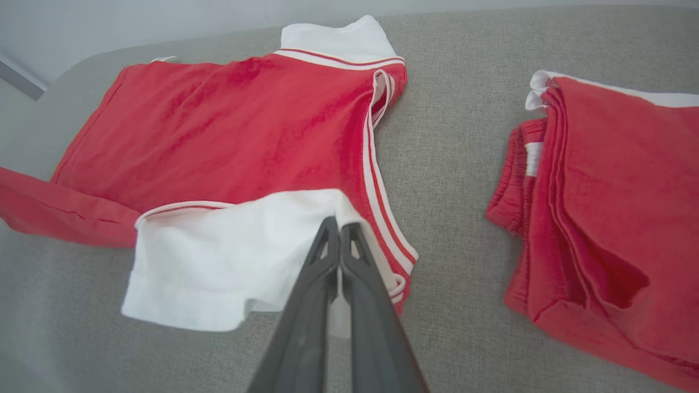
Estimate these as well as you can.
> 5 cm — is the sleeve located at [218, 257] closer than that to the camera?
Nope
> The surface at [82, 129] or the surface at [606, 260]: which one is nearer the camera?
The surface at [606, 260]
> camera to the surface at [642, 197] distance pls
Roughly 13.4 cm
> What is the distance between the camera and the surface at [440, 296]?
Roughly 16.8 cm
> Camera distance of the surface at [116, 270]?
Roughly 23.7 cm
> For this image, is the camera closer to the surface at [67, 101] or not, when compared with the surface at [231, 167]?
Nope
> Measure how far the sleeve located at [218, 257] and the surface at [231, 167] are from each other.
Roughly 13.4 cm
> How far apart are the surface at [116, 270] and the surface at [67, 101] in real space, point to point?
Roughly 36.7 cm
